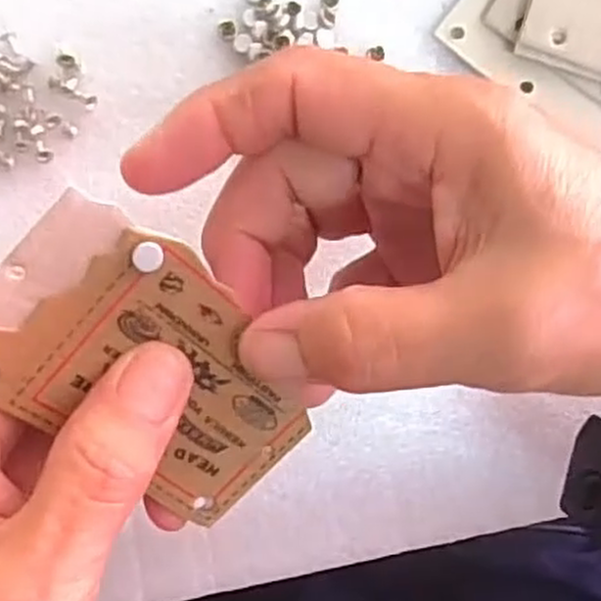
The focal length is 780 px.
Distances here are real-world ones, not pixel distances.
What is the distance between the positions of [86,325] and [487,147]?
9.7cm

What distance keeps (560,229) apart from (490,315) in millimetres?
23

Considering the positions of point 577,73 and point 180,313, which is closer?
point 180,313

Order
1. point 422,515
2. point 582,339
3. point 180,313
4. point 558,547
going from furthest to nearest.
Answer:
point 558,547
point 422,515
point 180,313
point 582,339

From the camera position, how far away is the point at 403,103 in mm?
174

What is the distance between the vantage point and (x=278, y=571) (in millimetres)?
253

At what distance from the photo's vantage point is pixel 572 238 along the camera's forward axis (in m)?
0.16

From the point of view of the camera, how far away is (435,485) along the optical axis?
0.26 m

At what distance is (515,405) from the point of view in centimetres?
26.6

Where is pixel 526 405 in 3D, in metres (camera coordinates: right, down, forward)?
(0.078, 0.037, 0.266)

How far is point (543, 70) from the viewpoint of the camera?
275 mm

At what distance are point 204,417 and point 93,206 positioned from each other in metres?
0.06

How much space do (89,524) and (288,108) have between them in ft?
0.33

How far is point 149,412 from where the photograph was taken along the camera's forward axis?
179 millimetres

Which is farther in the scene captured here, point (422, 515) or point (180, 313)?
point (422, 515)

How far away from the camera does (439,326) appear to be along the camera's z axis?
164 mm

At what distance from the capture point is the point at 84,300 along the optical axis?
178mm

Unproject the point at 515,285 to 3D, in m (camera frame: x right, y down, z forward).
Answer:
(0.044, -0.003, 0.161)

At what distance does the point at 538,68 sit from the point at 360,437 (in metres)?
0.14

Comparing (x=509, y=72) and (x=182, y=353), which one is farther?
(x=509, y=72)

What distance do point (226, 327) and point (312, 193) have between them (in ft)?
0.13

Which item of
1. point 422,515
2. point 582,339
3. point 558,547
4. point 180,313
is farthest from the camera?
point 558,547

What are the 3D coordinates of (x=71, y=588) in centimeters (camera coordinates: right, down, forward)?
(-4.8, 6.1, 16.2)
